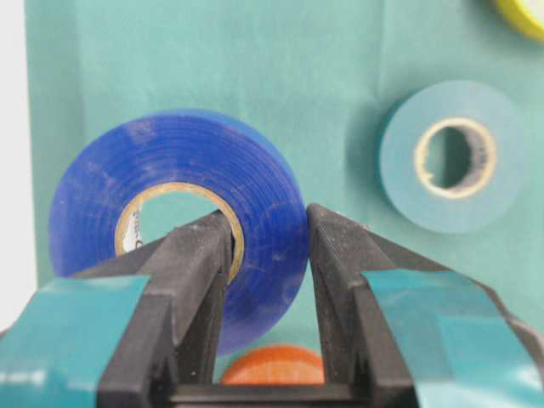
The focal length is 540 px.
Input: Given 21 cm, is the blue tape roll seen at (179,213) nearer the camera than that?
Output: No
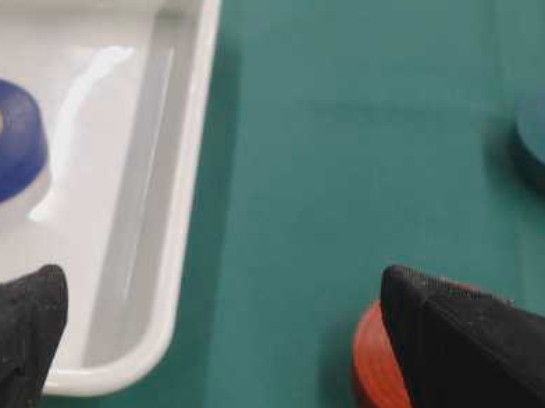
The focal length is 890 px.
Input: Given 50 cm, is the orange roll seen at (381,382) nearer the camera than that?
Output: Yes
